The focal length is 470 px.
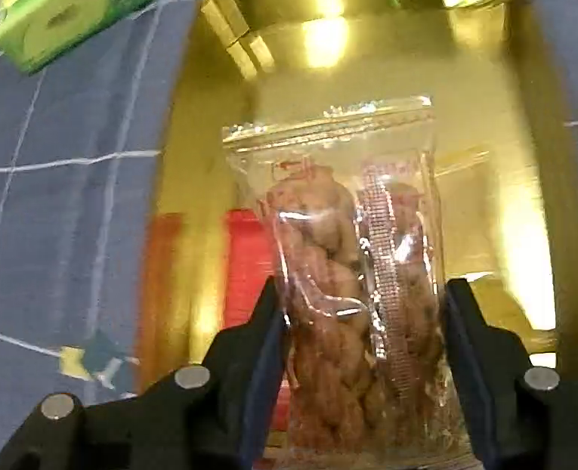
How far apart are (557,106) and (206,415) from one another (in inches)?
6.54

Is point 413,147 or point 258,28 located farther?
point 258,28

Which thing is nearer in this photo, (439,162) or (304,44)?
(439,162)

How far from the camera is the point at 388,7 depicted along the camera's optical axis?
23.9 centimetres

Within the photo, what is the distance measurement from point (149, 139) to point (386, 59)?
5.91 inches

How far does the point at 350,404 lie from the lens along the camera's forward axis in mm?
111

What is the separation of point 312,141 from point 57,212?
22.9 cm

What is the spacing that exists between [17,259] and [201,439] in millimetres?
279

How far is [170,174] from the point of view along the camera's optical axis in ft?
0.686

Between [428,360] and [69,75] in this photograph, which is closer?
[428,360]

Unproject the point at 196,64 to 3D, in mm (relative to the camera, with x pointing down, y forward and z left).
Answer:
(-87, 230, 51)

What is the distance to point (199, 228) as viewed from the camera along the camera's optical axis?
0.751 feet

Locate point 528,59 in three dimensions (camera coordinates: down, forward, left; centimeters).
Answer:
(-8.2, 18.7, -11.3)

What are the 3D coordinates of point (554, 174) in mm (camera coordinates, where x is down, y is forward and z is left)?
(-23, 173, -112)

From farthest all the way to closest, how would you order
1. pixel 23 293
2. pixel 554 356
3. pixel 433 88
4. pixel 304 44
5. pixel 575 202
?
pixel 23 293 → pixel 304 44 → pixel 433 88 → pixel 554 356 → pixel 575 202

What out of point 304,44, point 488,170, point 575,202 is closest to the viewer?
point 575,202

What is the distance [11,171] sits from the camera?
1.049 ft

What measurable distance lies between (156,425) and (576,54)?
256 millimetres

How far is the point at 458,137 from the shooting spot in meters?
0.213

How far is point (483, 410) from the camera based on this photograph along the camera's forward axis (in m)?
0.075

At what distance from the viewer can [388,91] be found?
232 mm

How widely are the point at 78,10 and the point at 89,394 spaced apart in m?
0.269

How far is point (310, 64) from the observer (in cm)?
25.2
